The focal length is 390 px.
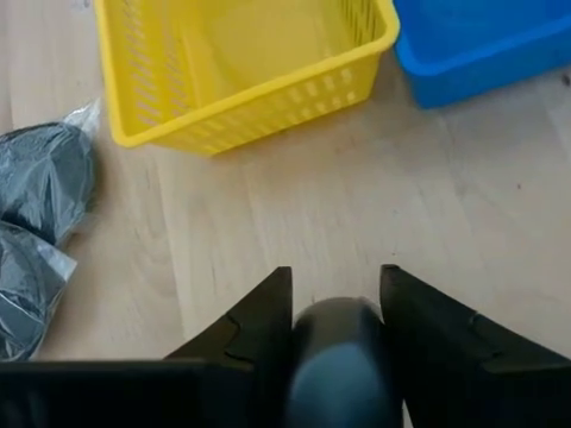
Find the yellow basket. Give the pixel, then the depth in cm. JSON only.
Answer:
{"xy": [248, 101], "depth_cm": 14.4}

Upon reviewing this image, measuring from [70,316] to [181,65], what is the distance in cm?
14.4

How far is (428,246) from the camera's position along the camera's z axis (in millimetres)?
162

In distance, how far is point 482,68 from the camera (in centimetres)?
13.9

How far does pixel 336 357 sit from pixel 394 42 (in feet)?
0.362

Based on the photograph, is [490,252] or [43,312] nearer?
[490,252]

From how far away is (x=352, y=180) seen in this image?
0.581 ft

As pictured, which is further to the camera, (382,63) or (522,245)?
(382,63)

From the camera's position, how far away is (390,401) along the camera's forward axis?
70mm

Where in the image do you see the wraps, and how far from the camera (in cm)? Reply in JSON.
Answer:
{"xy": [11, 226], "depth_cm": 20.7}

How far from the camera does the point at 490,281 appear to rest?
153 mm

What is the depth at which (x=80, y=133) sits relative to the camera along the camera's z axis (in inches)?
8.53

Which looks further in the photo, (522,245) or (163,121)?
(163,121)

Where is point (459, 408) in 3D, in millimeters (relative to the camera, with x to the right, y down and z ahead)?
(28, 32, 61)

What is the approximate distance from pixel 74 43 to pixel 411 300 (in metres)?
0.252

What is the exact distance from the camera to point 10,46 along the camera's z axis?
25.2 centimetres

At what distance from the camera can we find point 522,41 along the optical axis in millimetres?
127

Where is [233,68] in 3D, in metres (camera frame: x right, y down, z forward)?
(-0.027, -0.078, 0.206)

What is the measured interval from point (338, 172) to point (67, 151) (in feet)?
0.493
